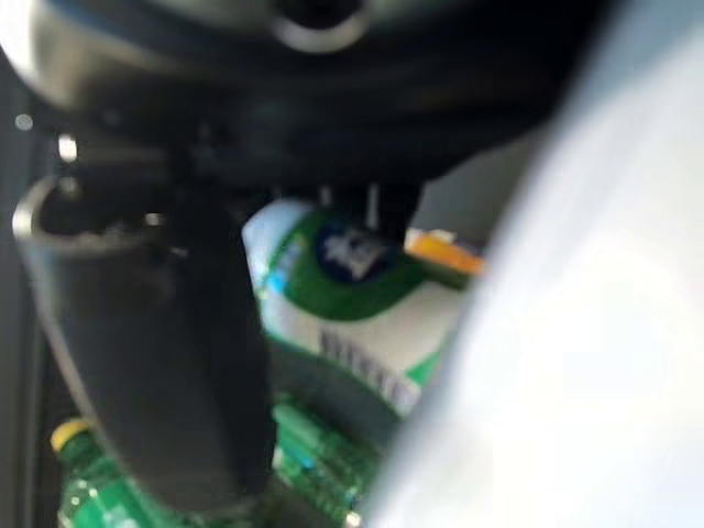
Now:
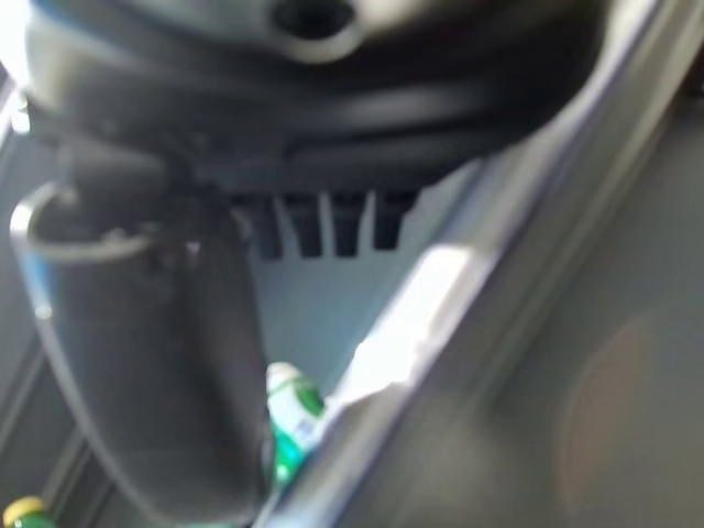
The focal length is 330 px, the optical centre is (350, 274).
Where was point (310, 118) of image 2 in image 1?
moved
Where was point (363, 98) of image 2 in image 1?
moved
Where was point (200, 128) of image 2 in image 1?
on the gripper
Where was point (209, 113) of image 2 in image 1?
on the gripper
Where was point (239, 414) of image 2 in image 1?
on the gripper
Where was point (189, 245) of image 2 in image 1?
moved
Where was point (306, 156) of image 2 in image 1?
on the gripper
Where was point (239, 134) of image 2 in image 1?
on the gripper
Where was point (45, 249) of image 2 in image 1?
on the gripper
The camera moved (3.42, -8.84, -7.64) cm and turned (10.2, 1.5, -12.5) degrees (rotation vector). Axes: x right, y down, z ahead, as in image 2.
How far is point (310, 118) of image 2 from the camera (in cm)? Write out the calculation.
In image 1: it moved, so can't triangulate
Depth ≈ 5.0 cm
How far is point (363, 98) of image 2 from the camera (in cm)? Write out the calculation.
In image 1: it moved, so can't triangulate
Depth ≈ 4.8 cm
